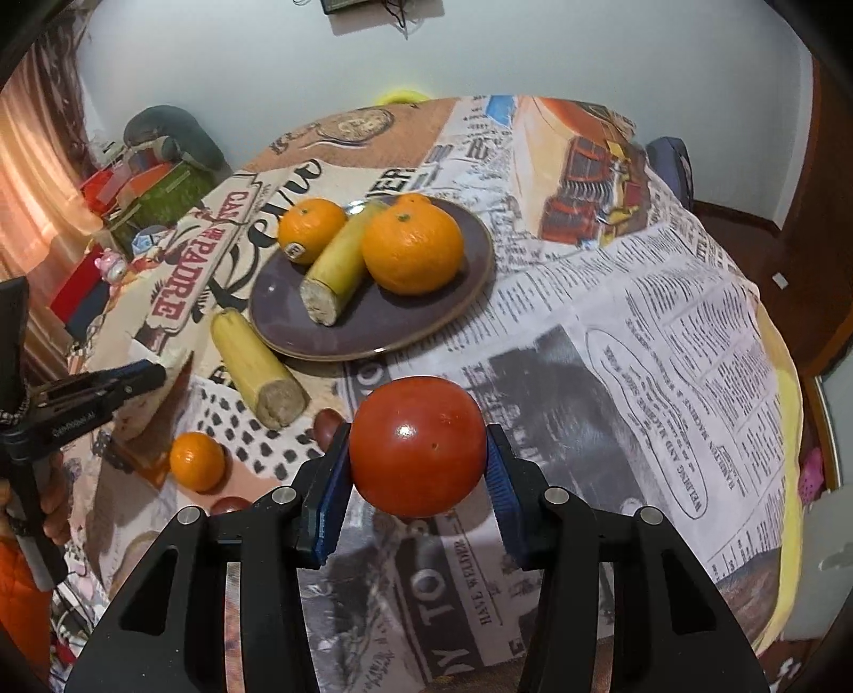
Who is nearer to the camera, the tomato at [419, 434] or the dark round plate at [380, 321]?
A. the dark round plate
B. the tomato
B.
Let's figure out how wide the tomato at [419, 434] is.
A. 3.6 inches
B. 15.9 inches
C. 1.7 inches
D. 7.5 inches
C.
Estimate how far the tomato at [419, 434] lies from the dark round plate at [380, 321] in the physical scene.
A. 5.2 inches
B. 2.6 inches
A.
